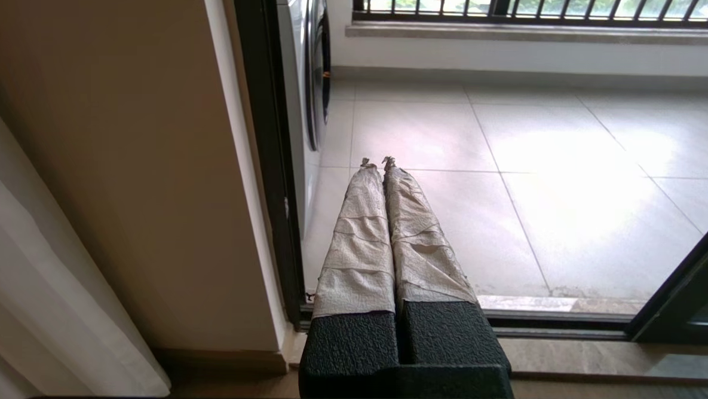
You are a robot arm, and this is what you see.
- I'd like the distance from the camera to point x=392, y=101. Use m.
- 1.906m
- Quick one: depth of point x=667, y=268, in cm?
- 117.1cm
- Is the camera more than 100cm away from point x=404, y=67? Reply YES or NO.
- YES
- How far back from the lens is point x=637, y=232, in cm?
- 128.4cm
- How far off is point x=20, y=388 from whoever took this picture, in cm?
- 54.0cm
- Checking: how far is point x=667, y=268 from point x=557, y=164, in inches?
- 21.0in
